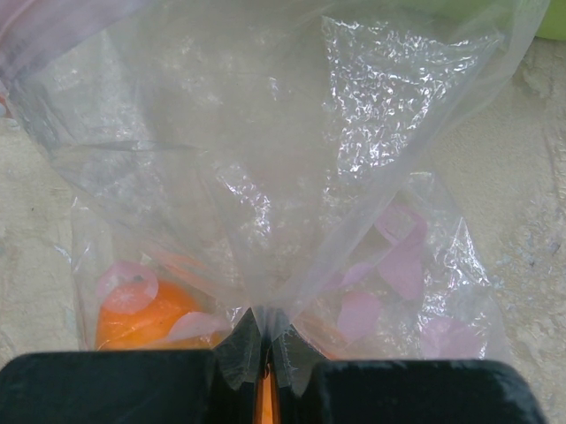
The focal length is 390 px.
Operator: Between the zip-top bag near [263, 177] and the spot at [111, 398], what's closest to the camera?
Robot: The spot at [111, 398] sits closer.
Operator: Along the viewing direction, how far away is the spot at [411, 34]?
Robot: Its depth is about 0.226 m.
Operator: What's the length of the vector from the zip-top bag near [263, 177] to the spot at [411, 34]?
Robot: About 0.120 m.
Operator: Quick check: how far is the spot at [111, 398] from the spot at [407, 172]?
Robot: 0.221 m or so.
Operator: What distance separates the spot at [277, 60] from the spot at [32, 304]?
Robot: approx 0.201 m
